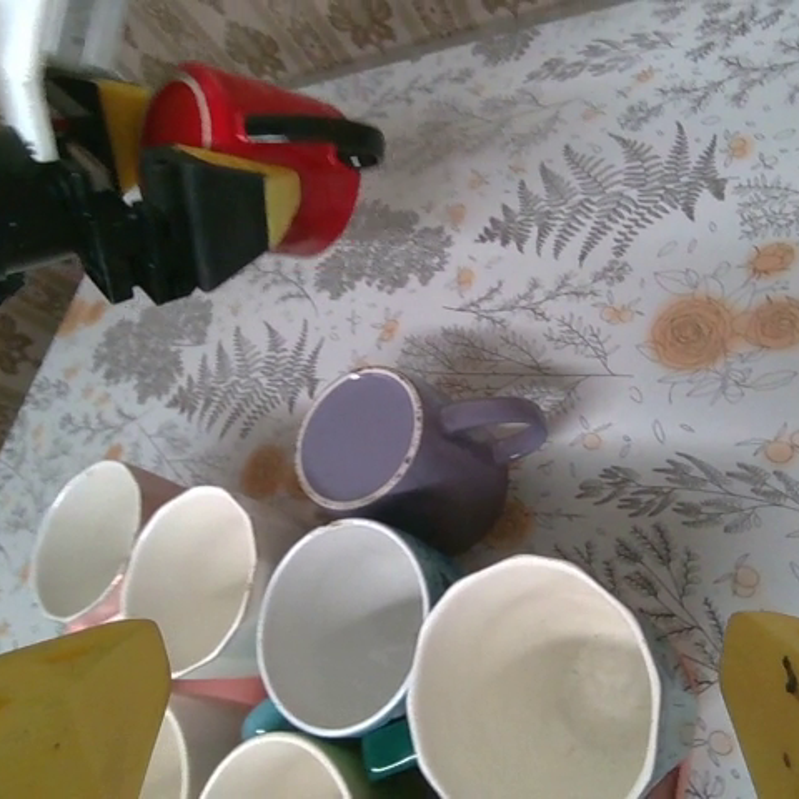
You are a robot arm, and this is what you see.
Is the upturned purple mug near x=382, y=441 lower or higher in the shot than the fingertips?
In the shot, the upturned purple mug near x=382, y=441 appears higher than the fingertips.
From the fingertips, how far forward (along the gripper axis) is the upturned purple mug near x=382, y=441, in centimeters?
I'd say 19.7 cm.
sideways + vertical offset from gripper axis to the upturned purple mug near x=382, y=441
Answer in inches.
It's 1.0 in left and 2.9 in down in the gripper's frame.
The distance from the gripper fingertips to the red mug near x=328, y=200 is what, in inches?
Around 10.2 in to the red mug near x=328, y=200.
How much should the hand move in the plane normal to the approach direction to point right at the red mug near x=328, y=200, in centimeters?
The alignment correction needed for the red mug near x=328, y=200 in the gripper's frame is 5.1 cm left and 2.6 cm up.
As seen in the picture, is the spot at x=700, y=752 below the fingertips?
Yes.
